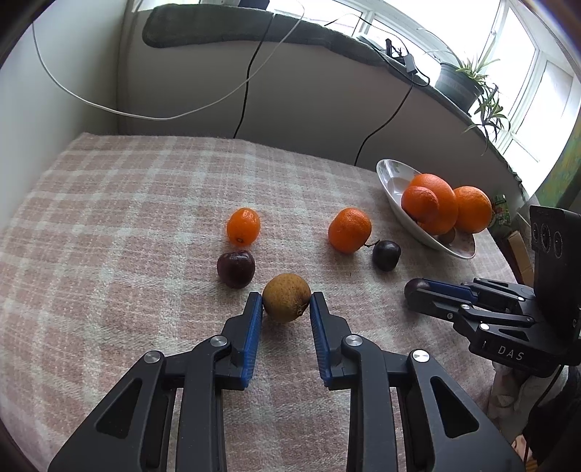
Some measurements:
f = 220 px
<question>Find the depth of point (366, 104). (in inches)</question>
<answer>Roughly 13.8 in.</answer>
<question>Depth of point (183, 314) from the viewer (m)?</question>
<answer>Roughly 0.116 m.</answer>
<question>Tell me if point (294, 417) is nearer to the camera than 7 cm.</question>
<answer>No.</answer>
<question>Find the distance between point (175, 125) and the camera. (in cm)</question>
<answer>Roughly 33.5 cm.</answer>
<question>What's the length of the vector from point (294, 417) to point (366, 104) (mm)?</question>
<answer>Roughly 465 mm.</answer>
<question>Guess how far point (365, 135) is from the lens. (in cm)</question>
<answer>Roughly 40.3 cm.</answer>
